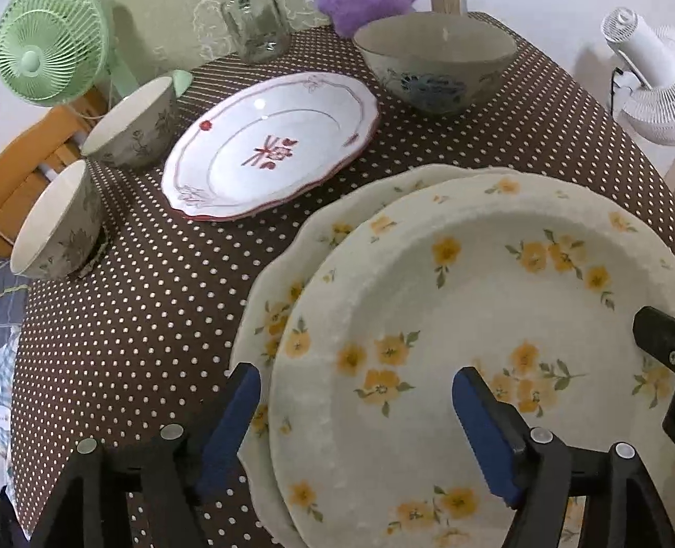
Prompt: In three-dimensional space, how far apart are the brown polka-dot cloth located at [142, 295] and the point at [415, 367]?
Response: That's roughly 20.0 cm.

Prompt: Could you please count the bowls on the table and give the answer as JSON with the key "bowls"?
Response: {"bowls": 3}

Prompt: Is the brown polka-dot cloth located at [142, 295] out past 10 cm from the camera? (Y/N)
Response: Y

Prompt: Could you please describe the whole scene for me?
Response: A round-edged table with a dark, dotted cloth holds several pieces of floral crockery, including large cream plates with yellow flowers, a white plate with a red design, and some bowls. A clear glass container and something purple sit toward the back, with a green fan at the left and a white fan at the right. Dark gripper fingers with blue pads reach in from the bottom of the view.

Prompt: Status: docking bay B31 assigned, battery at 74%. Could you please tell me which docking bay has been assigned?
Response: The assigned docking bay is B31.

